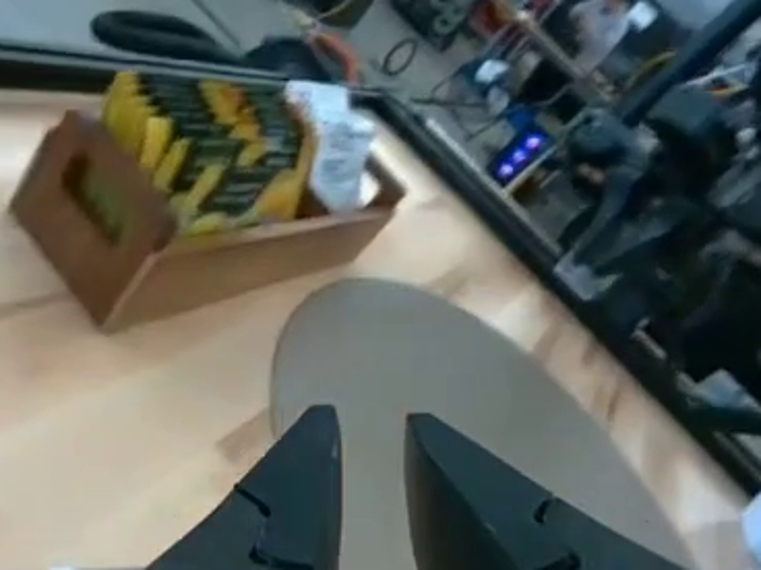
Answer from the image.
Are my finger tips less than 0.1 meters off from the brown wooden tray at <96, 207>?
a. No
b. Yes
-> a
